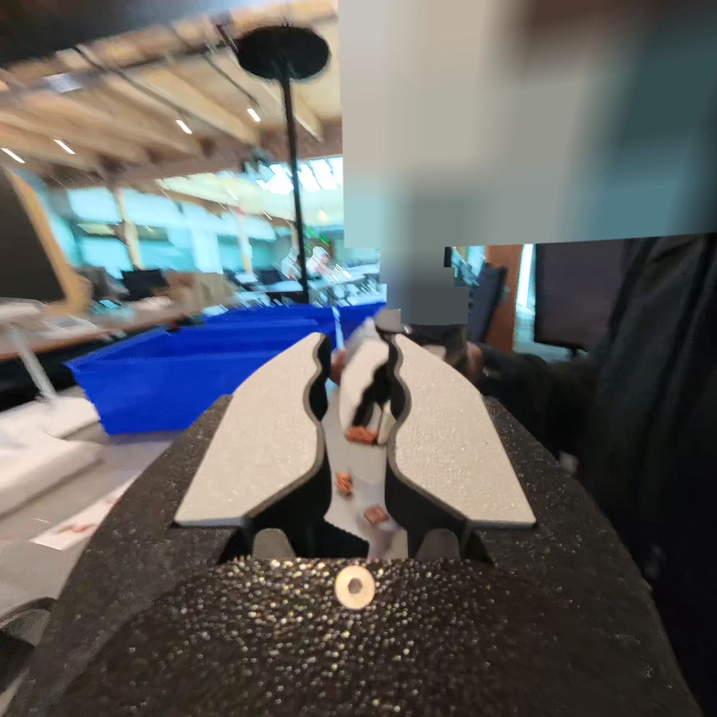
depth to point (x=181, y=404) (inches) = 16.3
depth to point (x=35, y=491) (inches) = 12.2
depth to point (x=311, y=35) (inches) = 52.0
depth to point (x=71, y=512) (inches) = 11.2
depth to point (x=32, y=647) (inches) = 7.2
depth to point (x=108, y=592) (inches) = 2.0
